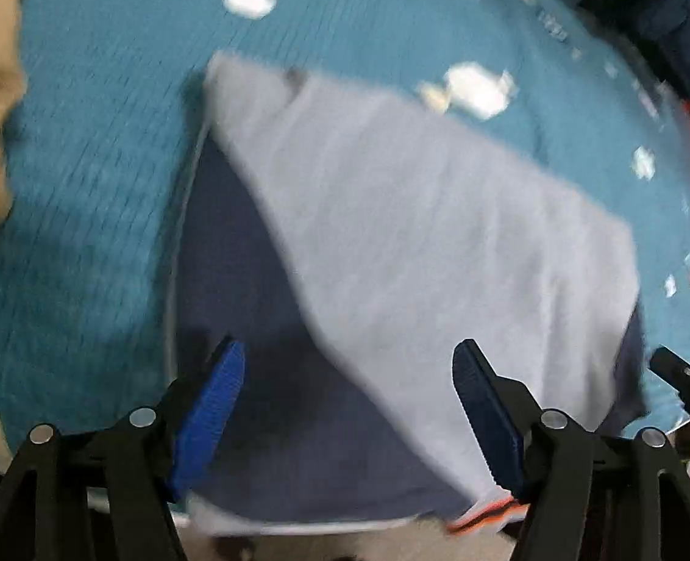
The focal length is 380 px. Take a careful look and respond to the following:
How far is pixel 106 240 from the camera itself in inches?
6.39

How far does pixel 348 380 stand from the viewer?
7.03 inches

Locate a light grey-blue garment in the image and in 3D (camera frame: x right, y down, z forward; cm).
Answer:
(409,233), at (3.8, -2.7, 21.8)

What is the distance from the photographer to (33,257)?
5.53 inches

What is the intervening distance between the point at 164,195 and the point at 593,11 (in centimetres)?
95.6

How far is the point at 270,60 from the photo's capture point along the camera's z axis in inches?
8.95

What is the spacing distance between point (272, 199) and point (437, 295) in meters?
0.108

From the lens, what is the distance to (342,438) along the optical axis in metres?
0.170

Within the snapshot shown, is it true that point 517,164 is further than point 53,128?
Yes

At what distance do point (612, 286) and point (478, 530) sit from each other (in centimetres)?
25.7

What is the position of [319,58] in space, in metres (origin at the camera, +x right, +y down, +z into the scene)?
(-0.020, -0.167, 0.247)

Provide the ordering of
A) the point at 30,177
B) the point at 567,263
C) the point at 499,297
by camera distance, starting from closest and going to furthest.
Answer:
the point at 30,177
the point at 499,297
the point at 567,263

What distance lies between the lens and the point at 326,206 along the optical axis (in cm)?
19.8

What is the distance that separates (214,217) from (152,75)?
0.374 feet

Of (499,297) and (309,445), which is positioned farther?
(499,297)

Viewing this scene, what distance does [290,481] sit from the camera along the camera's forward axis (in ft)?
0.513

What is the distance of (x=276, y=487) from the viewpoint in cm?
15.3

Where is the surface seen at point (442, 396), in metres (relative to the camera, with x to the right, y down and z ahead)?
(0.054, 0.065, 0.198)

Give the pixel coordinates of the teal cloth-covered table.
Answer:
[103,129]
